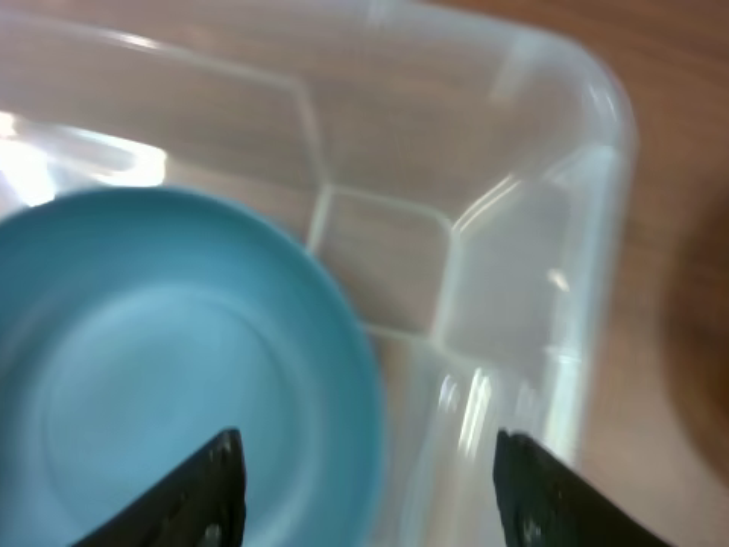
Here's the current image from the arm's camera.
Depth reading at the spot at (x=670, y=356)? Answer in a sentence.
The range from the camera to the spot at (x=670, y=356) is 25.7 centimetres.
Depth check: which is nearer the camera, the spot at (x=277, y=497) or the spot at (x=500, y=275)? Answer in a sentence.
Of the spot at (x=277, y=497) and the spot at (x=500, y=275), nearest the camera position is the spot at (x=277, y=497).
Estimate the depth separation of the spot at (x=468, y=400) relative to the spot at (x=313, y=474). Answer in a sentence.
The extra depth of the spot at (x=468, y=400) over the spot at (x=313, y=474) is 4.0 centimetres.
How far into the scene is the spot at (x=600, y=286), counting from the camera? Use a full sentence.
The distance from the camera to the spot at (x=600, y=286) comes out to 26.1 centimetres.
From the camera, how far is the spot at (x=456, y=265)? Answer in a sentence.
In this image, the depth of the spot at (x=456, y=265) is roughly 26.1 centimetres.
how far away is the spot at (x=600, y=286) from the spot at (x=456, y=265)
Answer in a sentence.
The real-world distance between the spot at (x=456, y=265) and the spot at (x=600, y=286) is approximately 8.0 centimetres.
